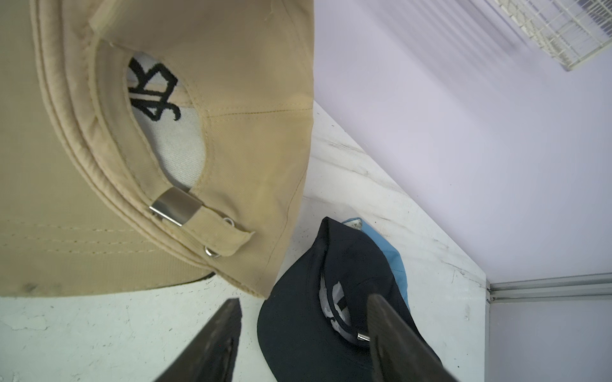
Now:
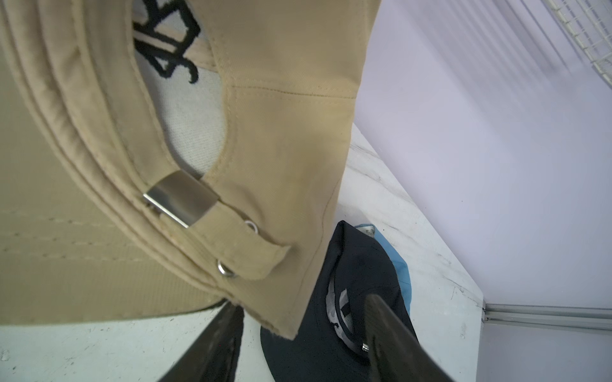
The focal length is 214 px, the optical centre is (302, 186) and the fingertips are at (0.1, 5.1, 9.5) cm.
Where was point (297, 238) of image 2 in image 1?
[264, 226]
